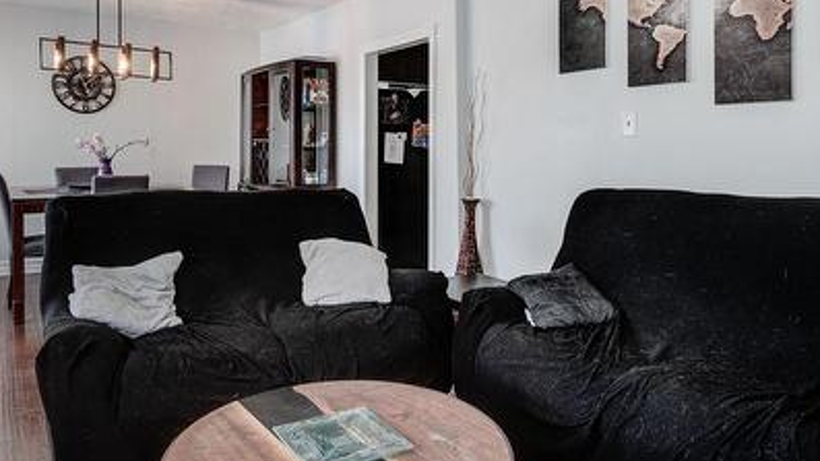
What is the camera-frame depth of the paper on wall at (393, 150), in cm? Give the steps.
Opposite edges: (395, 132), (395, 164)
Real size across the line of sight ≈ 26.3 cm
Size in the image = 164 - 132 = 32 px
Focal length ≈ 620 px
Distance = focal length · real size / size in the image = 620 · 26.3 / 32 = 509.6 cm
